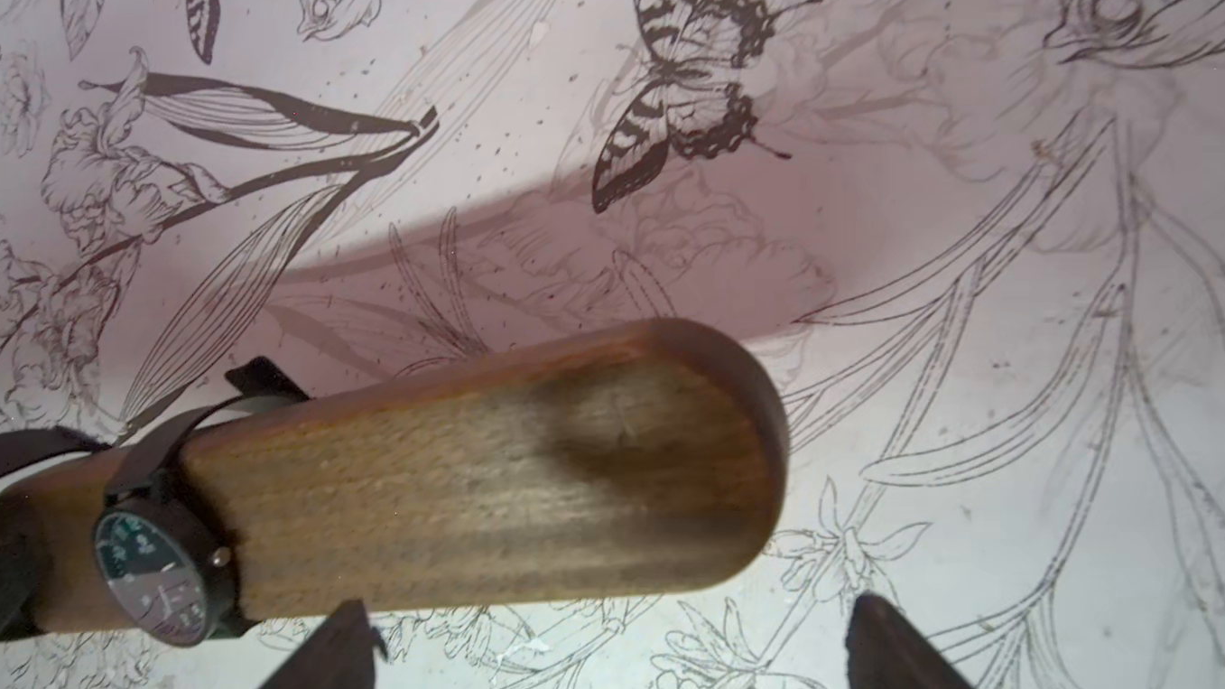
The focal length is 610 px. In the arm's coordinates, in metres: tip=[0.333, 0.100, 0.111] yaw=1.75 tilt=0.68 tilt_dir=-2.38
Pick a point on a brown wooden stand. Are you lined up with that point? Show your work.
Brown wooden stand: pixel (580, 468)
Spot straight below the gripper: (654, 594)
Gap right in the picture ≈ -0.014 m
Gap up in the picture ≈ 0.021 m
Picture right, in the arm's axes = (cos(yaw), sin(yaw)) = (cos(1.75), sin(1.75)) = (-0.178, 0.984)
Picture up, in the arm's axes = (-sin(yaw), cos(yaw)) = (-0.984, -0.178)
Move = gap right × picture right + gap up × picture up = -0.014 × (-0.178, 0.984) + 0.021 × (-0.984, -0.178) = (-0.018, -0.018) m
Target = tip + move = (0.333, 0.100) + (-0.018, -0.018) = (0.315, 0.082) m
Distance to move = √((-0.018)² + (-0.018)²) = 0.025 m
Lined up (within 0.02 m)? 0.025 ≥ 0.02, so no
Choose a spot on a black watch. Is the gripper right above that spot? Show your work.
Black watch: pixel (164, 554)
Spot straight below the gripper: (654, 594)
Gap right in the picture ≈ -0.123 m
Gap up in the picture ≈ -0.006 m (measured in the arm's xy plane; from this camera angle, the point appears above the landing spot)
Picture right, in the arm's axes = (cos(yaw), sin(yaw)) = (cos(1.75), sin(1.75)) = (-0.178, 0.984)
Picture up, in the arm's axes = (-sin(yaw), cos(yaw)) = (-0.984, -0.178)
Move = gap right × picture right + gap up × picture up = -0.123 × (-0.178, 0.984) + (-0.006) × (-0.984, -0.178) = (0.028, -0.120) m
Target = tip + move = (0.333, 0.100) + (0.028, -0.120) = (0.361, -0.020) m
Distance to move = √(0.028² + (-0.120)²) = 0.123 m
Lined up (within 0.02 m)? 0.123 ≥ 0.02, so no
